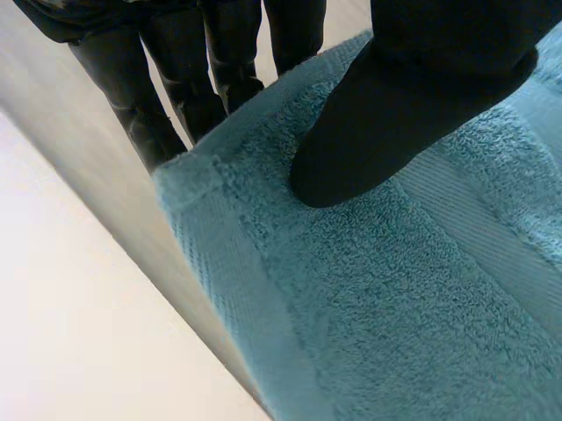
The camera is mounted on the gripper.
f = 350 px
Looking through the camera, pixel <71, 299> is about 0.451 m away.
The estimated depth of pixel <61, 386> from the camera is 0.397 m.
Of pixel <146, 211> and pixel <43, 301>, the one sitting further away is pixel <146, 211>.
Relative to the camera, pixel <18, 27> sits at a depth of 0.596 m.
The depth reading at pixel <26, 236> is 0.465 m.
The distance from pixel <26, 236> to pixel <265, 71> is 0.424 m.
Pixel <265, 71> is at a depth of 0.556 m.
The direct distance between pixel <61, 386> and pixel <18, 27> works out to 0.598 m.
